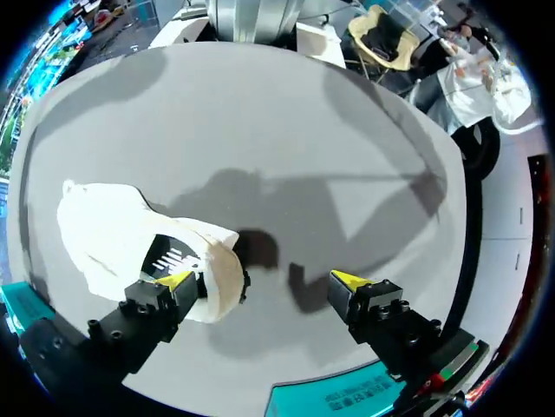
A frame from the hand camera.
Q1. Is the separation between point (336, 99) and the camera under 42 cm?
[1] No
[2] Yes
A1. [2]

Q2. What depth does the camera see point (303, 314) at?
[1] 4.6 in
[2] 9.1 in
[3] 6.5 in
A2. [2]

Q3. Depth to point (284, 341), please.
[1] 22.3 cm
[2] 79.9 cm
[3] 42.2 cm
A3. [1]

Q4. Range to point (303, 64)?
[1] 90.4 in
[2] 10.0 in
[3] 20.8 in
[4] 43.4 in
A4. [2]

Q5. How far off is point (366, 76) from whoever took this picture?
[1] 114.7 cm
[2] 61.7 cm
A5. [1]

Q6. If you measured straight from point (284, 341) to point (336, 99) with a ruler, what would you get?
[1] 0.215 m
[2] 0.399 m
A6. [2]

